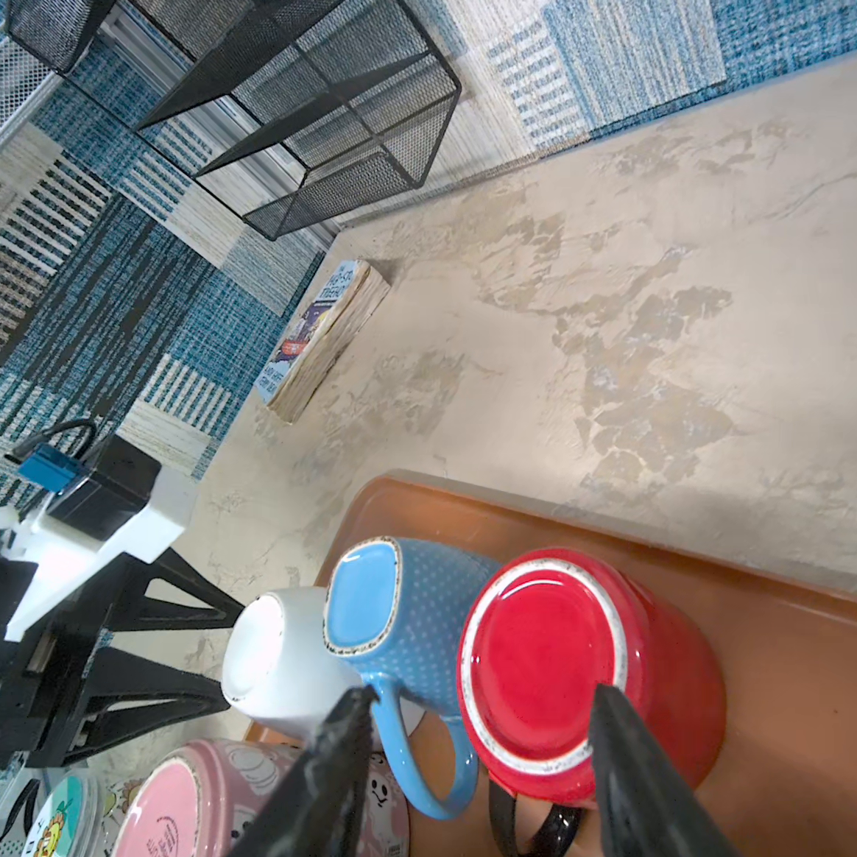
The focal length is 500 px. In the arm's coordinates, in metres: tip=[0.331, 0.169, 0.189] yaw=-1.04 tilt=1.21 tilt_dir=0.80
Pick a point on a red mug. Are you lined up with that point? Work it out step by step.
Red mug: pixel (540, 657)
Where the gripper would land if lowered straight down: (716, 781)
Error right in the image ≈ -0.033 m
Error up in the image ≈ 0.033 m
Image right, in the arm's axes = (cos(yaw), sin(yaw)) = (cos(-1.04), sin(-1.04)) = (0.506, -0.862)
Image up, in the arm's axes = (-sin(yaw), cos(yaw)) = (0.862, 0.506)
Move = error right × image right + error up × image up = -0.033 × (0.506, -0.862) + 0.033 × (0.862, 0.506) = (0.012, 0.045) m
New position = tip + move = (0.331, 0.169) + (0.012, 0.045) = (0.343, 0.214) m
Length of the move = √(0.012² + 0.045²) = 0.047 m
Lined up (within 0.02 m)? 0.047 ≥ 0.02, so no
